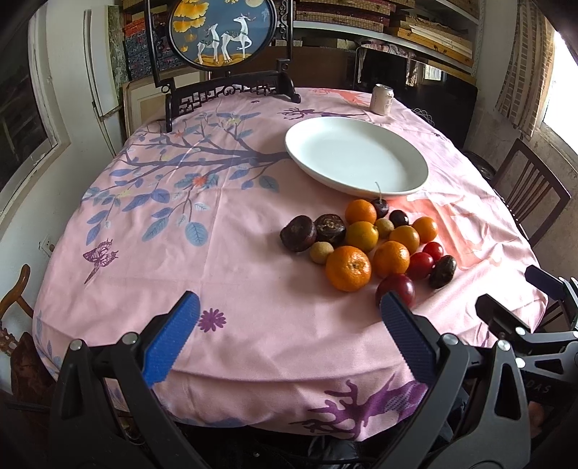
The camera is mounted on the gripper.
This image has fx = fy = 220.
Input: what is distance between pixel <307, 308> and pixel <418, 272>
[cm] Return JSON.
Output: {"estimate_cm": 12.6}
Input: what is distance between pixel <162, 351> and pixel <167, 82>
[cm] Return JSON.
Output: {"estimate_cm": 62.1}
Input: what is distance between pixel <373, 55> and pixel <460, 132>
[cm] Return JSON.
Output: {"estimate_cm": 86.5}
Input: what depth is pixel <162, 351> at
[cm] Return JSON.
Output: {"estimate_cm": 6.7}
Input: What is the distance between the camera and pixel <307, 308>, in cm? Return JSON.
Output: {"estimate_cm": 19.8}
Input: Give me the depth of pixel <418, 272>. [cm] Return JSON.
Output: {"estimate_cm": 21.0}
